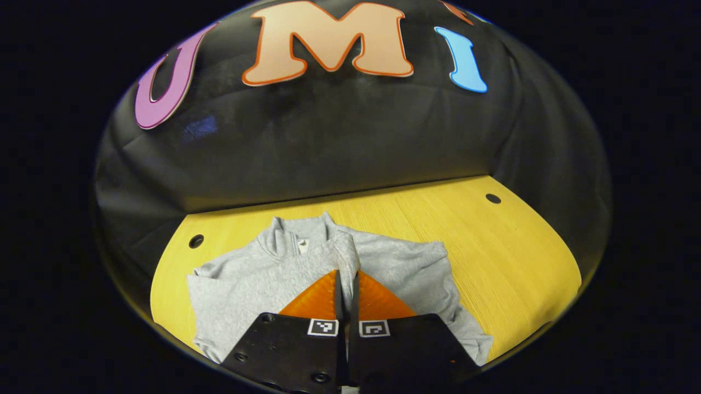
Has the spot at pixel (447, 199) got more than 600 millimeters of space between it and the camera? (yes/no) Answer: no
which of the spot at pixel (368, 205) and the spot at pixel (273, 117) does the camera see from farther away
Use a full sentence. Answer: Between the spot at pixel (273, 117) and the spot at pixel (368, 205), the one that lies farther from the camera is the spot at pixel (368, 205).
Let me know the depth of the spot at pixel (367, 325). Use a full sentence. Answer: From the lens, the spot at pixel (367, 325) is about 63 millimeters away.
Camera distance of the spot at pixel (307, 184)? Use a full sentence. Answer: The range from the camera to the spot at pixel (307, 184) is 416 millimeters.
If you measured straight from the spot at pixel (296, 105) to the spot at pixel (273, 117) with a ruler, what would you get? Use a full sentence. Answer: The spot at pixel (296, 105) and the spot at pixel (273, 117) sit about 53 millimeters from each other.
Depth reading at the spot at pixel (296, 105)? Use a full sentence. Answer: From where the picture was taken, the spot at pixel (296, 105) is about 283 millimeters away.
